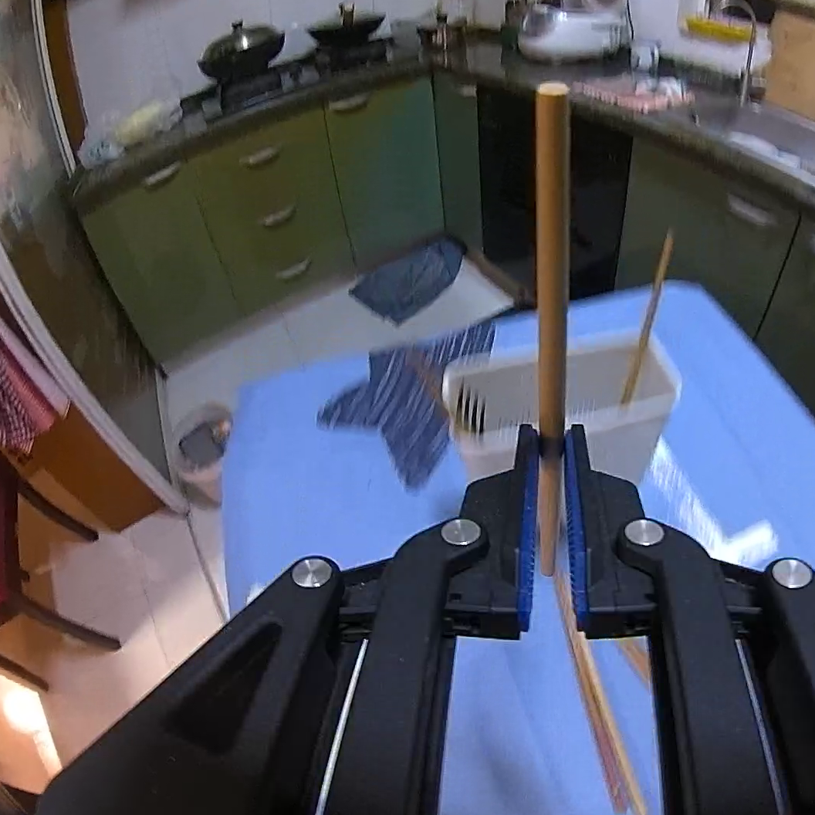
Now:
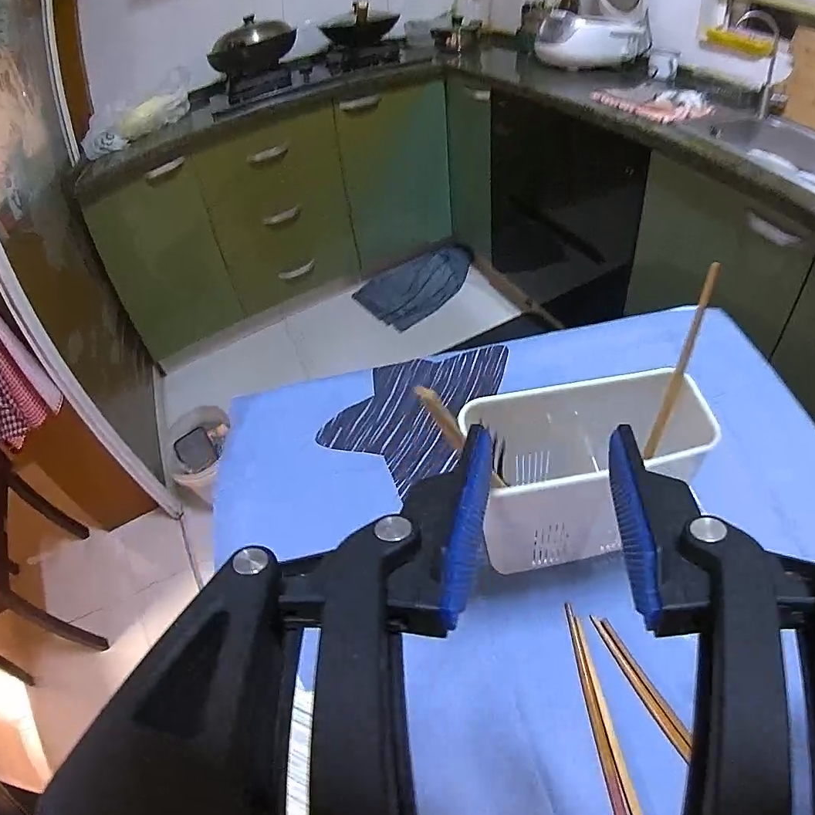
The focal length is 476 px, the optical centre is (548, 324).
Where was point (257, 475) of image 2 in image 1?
[262, 456]
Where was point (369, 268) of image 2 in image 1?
[363, 264]
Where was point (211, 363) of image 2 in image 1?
[212, 364]
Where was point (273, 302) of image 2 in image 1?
[271, 301]
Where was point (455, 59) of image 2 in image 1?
[441, 56]
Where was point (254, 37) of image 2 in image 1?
[243, 43]
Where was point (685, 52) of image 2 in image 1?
[666, 41]
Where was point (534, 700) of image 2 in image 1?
[522, 655]
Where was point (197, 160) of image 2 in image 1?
[192, 165]
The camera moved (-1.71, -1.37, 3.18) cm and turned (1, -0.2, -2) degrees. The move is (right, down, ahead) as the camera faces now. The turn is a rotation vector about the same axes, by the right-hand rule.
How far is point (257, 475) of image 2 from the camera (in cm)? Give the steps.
Match in image 1: (262, 456)
Lens distortion: too large to triangulate
Depth by eye: about 38.4 cm
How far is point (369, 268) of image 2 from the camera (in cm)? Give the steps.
Match in image 1: (363, 264)
Lens distortion: too large to triangulate
Depth by eye: about 173.2 cm
